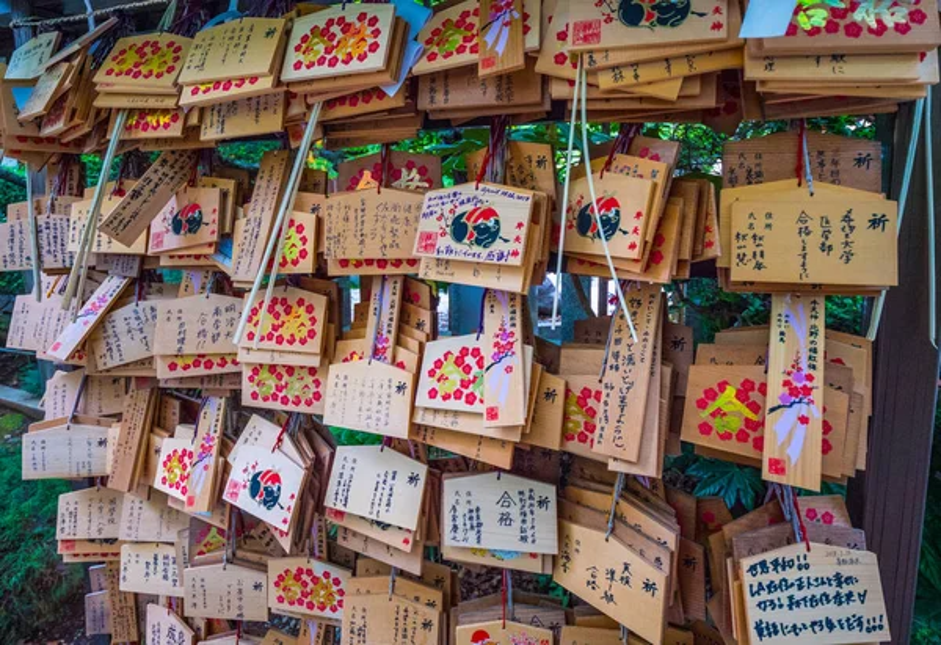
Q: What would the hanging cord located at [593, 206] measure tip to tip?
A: 27.9 centimetres
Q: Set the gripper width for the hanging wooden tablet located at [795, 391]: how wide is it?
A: 5.2 centimetres
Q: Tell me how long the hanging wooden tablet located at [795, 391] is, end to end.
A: 18.5 centimetres
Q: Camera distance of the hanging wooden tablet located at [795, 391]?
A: 79.7 centimetres
